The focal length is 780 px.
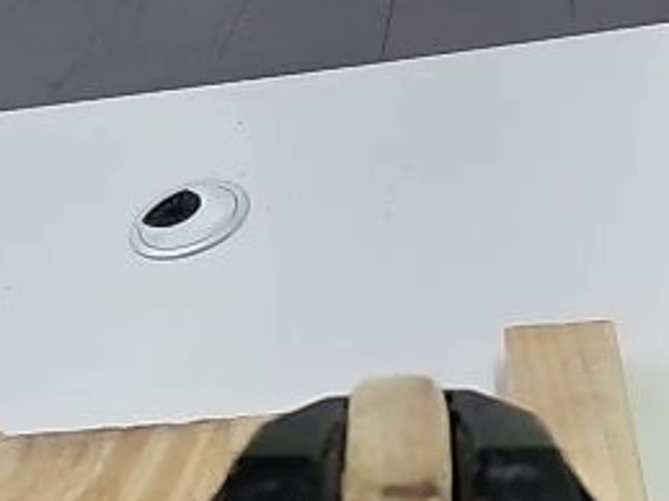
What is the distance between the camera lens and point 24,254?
0.394 metres

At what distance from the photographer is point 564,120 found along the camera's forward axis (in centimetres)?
35.2

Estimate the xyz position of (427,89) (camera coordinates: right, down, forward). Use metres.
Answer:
(0.048, -0.080, 0.403)

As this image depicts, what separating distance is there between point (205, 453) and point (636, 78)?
259mm

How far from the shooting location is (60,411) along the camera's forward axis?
30.6 cm

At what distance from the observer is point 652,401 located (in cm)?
23.0

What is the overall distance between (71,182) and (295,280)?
0.165m

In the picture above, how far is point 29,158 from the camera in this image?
1.515 feet

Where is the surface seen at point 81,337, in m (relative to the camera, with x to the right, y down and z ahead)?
(-0.104, 0.037, 0.338)

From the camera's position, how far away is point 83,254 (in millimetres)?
381

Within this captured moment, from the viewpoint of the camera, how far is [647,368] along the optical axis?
240 millimetres

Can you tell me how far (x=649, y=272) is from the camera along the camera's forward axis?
27.1 cm

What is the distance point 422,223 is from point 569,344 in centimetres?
10.4

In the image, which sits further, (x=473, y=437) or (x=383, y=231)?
(x=383, y=231)

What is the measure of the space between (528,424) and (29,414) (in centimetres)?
27.4

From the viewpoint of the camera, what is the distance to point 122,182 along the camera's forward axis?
417 millimetres

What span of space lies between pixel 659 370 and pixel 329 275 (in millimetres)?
137

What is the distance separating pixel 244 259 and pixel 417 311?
90 mm

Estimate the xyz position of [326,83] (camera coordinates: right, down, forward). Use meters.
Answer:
(-0.003, -0.087, 0.432)
